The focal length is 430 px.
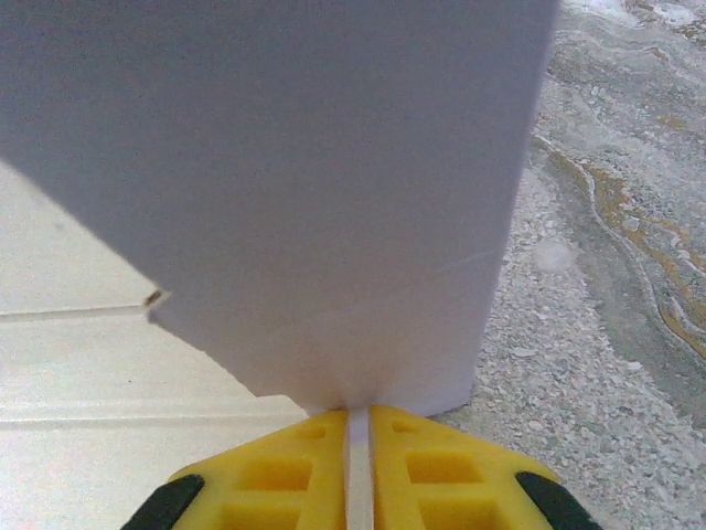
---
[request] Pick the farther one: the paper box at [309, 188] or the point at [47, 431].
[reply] the point at [47, 431]
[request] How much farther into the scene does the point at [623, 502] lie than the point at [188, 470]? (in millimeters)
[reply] 38 mm
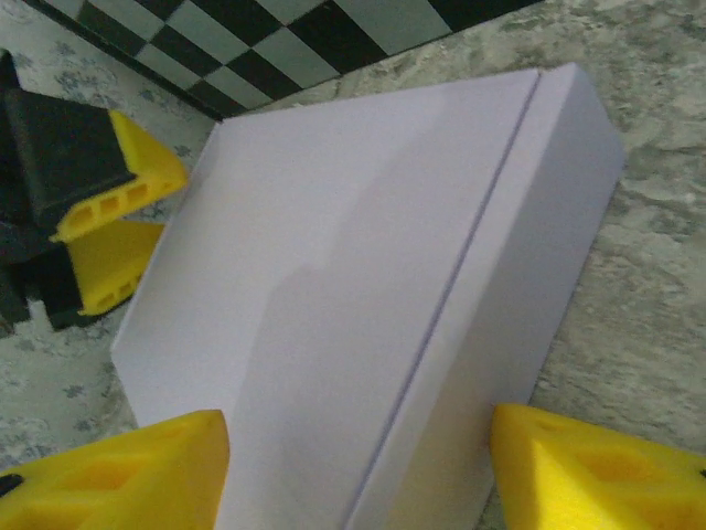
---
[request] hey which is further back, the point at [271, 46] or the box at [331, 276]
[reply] the point at [271, 46]
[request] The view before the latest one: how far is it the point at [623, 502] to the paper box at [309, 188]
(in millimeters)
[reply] 112 mm
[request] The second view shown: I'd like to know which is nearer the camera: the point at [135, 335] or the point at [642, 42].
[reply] the point at [642, 42]
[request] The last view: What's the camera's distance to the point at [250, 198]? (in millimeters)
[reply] 167 mm
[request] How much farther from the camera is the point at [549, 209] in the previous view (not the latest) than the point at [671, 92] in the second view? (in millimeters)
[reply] 39 mm
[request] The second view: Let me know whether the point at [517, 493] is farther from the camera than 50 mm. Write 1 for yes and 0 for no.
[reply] 1
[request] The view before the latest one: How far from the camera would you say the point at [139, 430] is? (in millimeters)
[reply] 134 mm
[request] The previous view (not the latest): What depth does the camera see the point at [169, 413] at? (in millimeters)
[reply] 135 mm
